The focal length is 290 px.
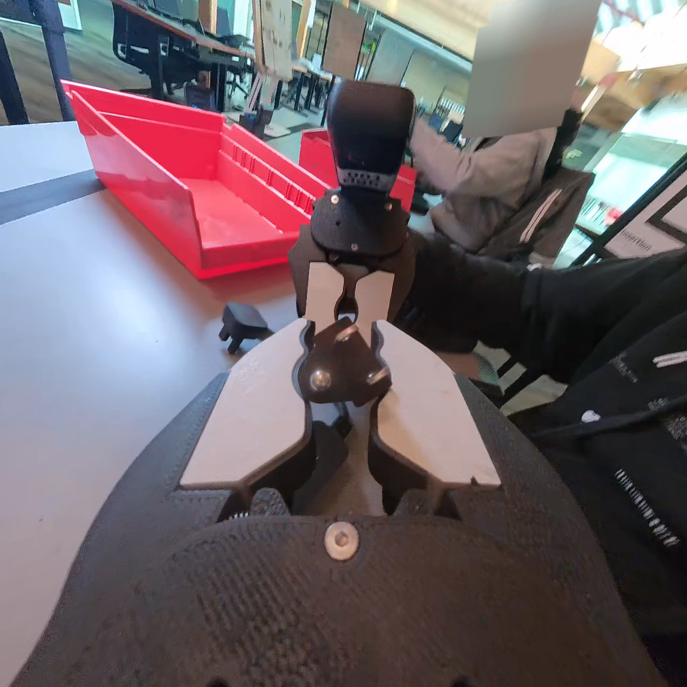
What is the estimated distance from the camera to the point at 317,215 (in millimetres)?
216

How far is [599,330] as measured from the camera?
33.1 centimetres

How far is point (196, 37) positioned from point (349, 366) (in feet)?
11.13

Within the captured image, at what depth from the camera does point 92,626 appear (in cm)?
4.3

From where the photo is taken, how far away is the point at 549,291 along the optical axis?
366 millimetres

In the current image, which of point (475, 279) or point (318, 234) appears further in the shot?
point (475, 279)

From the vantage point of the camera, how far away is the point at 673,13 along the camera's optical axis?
12.680 ft

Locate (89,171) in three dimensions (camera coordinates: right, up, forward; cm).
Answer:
(-36.8, 24.9, 41.7)

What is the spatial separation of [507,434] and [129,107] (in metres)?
0.58

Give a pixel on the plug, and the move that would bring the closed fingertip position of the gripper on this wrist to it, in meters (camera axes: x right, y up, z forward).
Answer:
(340, 371), offset (-0.001, -0.018, -0.057)

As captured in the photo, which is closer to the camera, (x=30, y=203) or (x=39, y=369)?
(x=39, y=369)

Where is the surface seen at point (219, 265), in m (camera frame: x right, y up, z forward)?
(-0.136, 0.085, 0.316)

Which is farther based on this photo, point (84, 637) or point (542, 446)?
point (542, 446)

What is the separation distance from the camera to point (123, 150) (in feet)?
1.01

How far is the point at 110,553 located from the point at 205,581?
2.1 centimetres

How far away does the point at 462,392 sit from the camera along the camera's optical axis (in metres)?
0.09

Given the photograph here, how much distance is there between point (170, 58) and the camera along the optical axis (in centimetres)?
268.2

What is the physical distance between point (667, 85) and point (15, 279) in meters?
8.15
